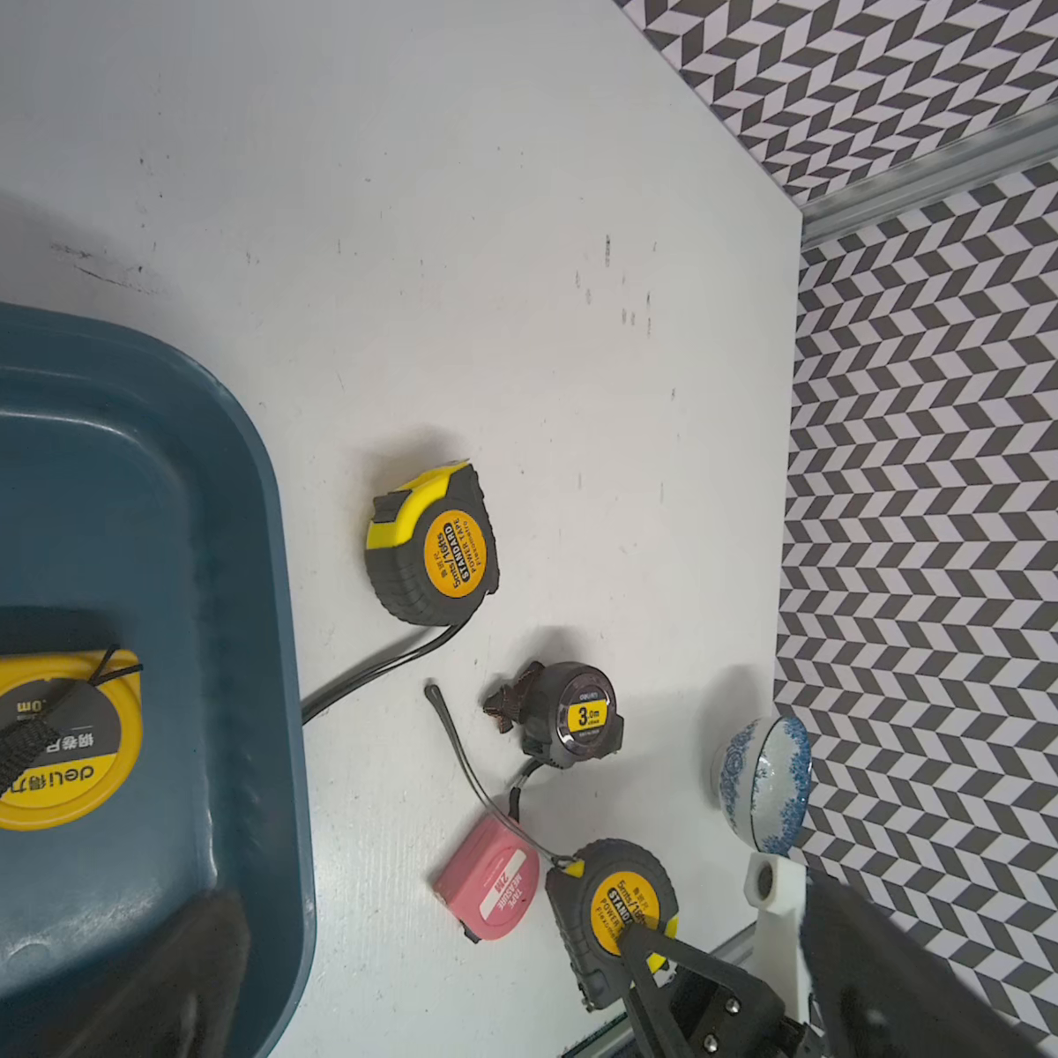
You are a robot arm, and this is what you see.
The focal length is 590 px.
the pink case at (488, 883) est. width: 2 inches
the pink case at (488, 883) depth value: 14 inches
